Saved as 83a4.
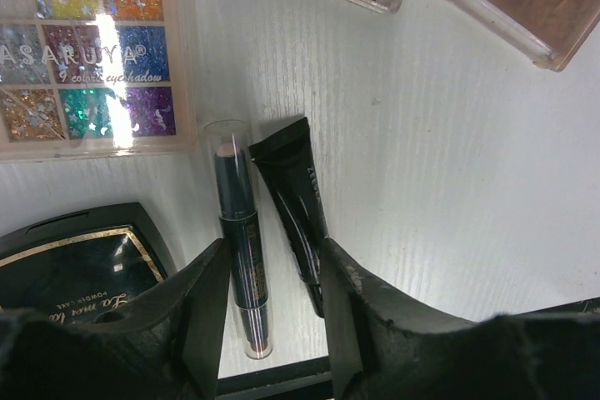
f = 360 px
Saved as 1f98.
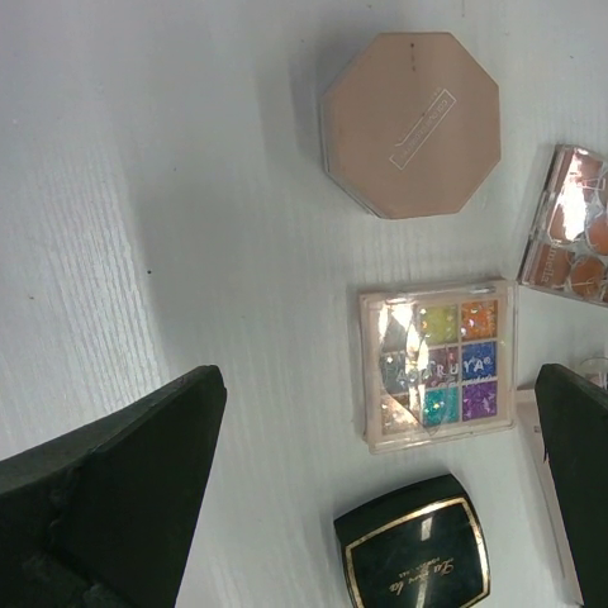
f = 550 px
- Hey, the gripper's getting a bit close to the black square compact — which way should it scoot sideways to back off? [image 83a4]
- right
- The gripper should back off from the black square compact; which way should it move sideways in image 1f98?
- left
